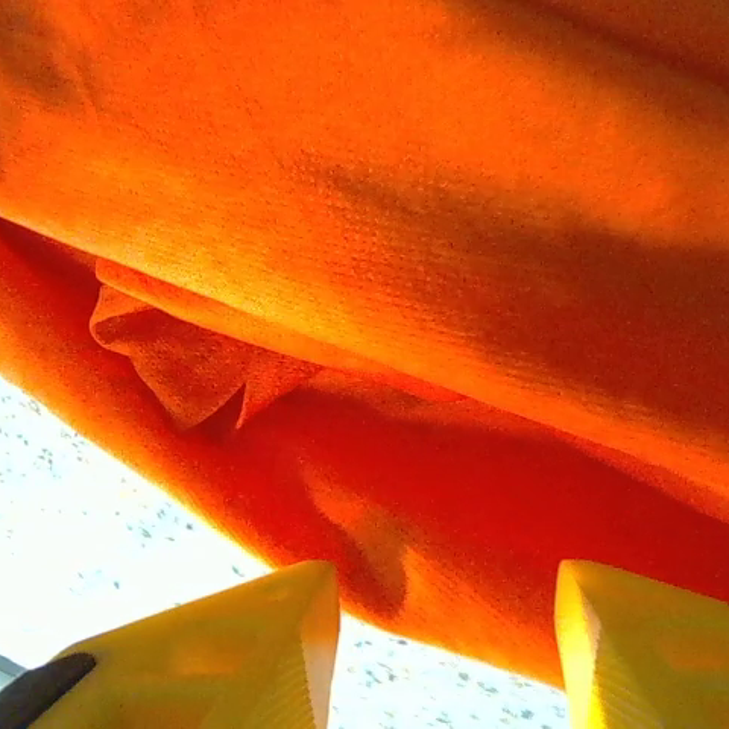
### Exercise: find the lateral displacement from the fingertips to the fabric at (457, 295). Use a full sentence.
The TCP must translate sideways to align with the fabric, by 2 millimeters to the right.

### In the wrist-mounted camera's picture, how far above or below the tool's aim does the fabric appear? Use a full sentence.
Viewed through the wrist-mounted camera, the fabric is displaced vertically from the gripper's boresight by 37 millimeters up.

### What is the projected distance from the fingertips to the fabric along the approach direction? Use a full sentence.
For the fingertips to be even with the fabric, the arm must advance 33 millimeters.

